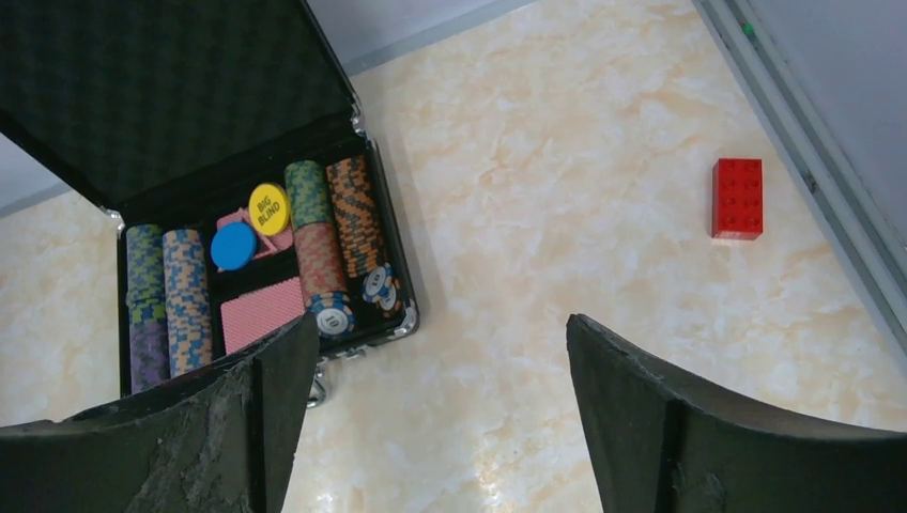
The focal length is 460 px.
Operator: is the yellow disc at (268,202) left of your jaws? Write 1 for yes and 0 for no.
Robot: 1
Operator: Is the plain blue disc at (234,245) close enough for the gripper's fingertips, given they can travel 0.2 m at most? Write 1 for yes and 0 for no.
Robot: 0
